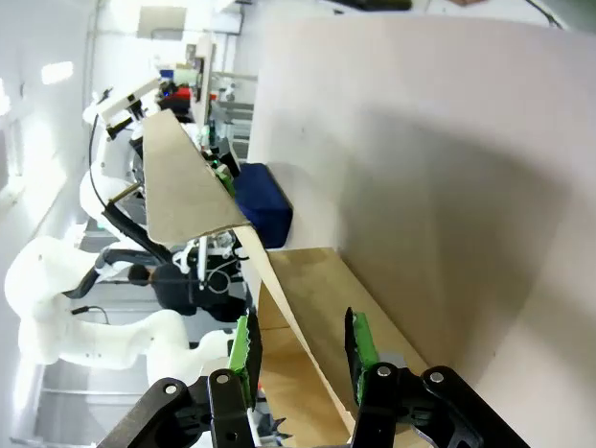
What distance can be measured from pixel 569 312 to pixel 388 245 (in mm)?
189

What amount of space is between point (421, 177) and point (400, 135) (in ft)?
0.161

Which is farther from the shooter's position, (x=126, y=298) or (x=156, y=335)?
(x=126, y=298)

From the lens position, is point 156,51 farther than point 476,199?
Yes

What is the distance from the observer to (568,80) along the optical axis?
0.144 metres

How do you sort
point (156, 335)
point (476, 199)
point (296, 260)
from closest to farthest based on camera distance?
point (476, 199) → point (296, 260) → point (156, 335)

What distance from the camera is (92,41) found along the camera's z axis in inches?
168.55

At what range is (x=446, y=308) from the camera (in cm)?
25.2

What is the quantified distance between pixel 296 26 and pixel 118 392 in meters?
3.616

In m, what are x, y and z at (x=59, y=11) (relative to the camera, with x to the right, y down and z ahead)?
(-2.761, -2.483, 2.818)

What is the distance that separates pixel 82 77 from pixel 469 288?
5.705m

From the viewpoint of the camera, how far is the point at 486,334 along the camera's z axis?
0.693 ft

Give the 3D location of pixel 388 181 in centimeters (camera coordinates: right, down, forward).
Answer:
(8.7, -4.1, 32.5)

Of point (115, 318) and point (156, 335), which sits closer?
point (156, 335)

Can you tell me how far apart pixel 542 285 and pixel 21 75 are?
3.733 metres

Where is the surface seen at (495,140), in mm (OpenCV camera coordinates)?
(133, -57, 205)

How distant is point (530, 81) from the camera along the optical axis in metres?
0.171

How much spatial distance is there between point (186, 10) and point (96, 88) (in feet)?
6.229

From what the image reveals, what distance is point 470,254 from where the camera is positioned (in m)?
0.229

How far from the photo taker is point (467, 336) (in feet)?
0.750

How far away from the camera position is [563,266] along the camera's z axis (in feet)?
0.518

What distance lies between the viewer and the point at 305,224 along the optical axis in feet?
1.703

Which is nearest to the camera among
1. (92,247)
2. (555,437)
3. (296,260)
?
(555,437)
